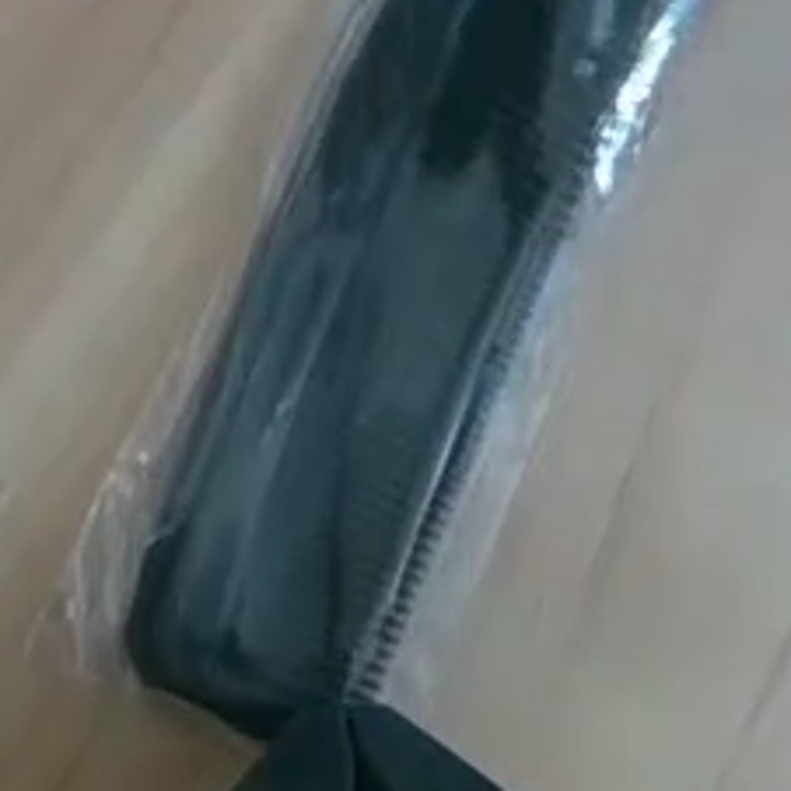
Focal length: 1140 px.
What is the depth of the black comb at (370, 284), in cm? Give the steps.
Physical size ≈ 2.9 cm
Edges: (260, 237), (517, 348)
Apparent size = sqrt((517 - 260)^2 + (348 - 237)^2) = 280 px
Depth = focal length * physical size / apparent size = 1140 * 2.9 / 280 = 11.8 cm
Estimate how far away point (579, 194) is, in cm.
12.4
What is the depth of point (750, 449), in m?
0.129
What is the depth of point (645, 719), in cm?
12.3
